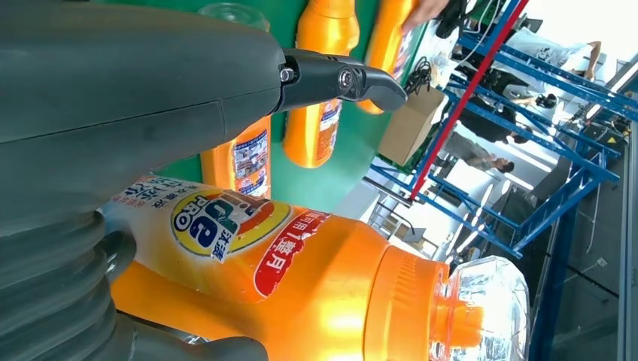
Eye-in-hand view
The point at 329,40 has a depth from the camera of 37.7 centimetres.
